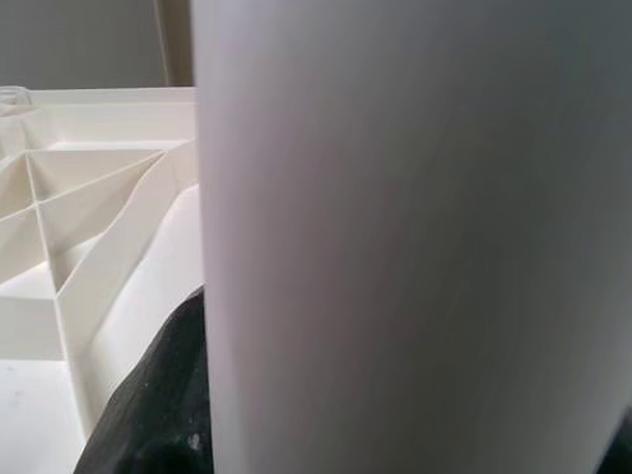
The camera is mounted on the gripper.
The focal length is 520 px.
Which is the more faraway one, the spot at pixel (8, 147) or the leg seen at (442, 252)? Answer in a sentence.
The more distant is the spot at pixel (8, 147).
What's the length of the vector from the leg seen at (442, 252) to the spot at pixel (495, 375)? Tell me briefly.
Best guess: 0.6 inches.
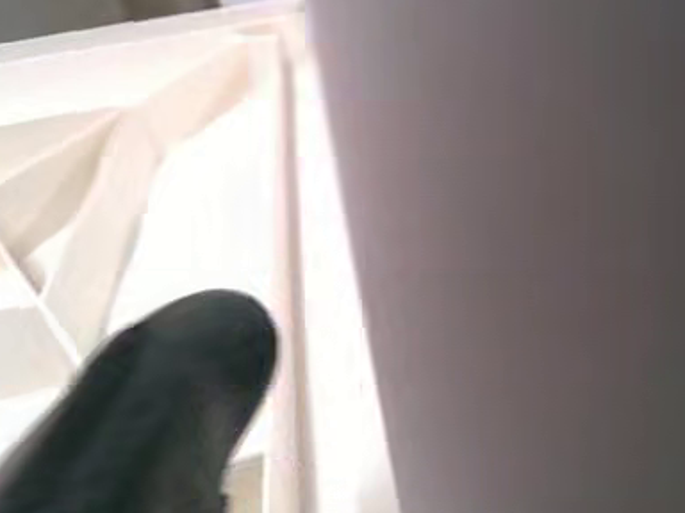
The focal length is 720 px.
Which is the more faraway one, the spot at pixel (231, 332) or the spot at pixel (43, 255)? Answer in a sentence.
The more distant is the spot at pixel (43, 255).
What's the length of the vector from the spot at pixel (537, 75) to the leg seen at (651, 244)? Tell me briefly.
Best guess: 0.6 inches.
